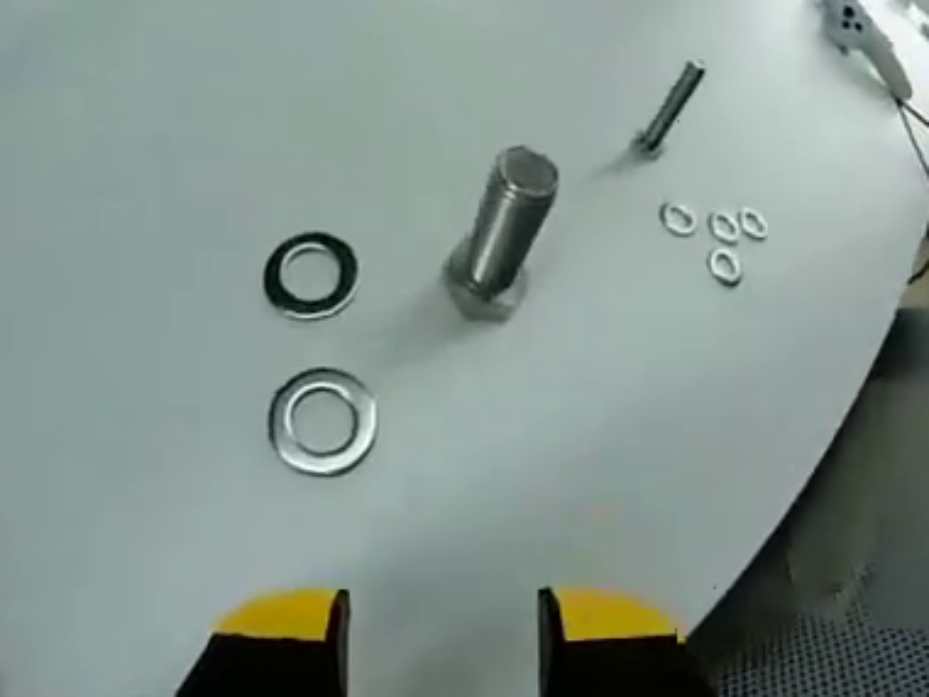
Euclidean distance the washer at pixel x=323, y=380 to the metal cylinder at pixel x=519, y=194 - 0.090 meters
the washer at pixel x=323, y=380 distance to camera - 0.175 meters
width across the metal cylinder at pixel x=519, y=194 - 0.018 meters
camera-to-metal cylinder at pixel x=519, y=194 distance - 0.134 meters
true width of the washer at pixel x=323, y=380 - 0.037 meters
